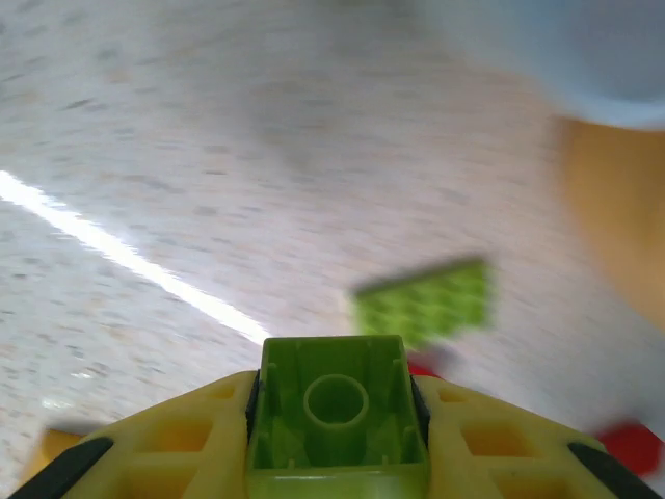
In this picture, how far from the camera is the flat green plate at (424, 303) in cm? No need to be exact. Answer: 17
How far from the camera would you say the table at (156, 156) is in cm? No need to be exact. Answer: 13
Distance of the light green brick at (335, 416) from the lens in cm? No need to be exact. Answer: 9
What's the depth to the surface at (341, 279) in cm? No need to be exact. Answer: 17
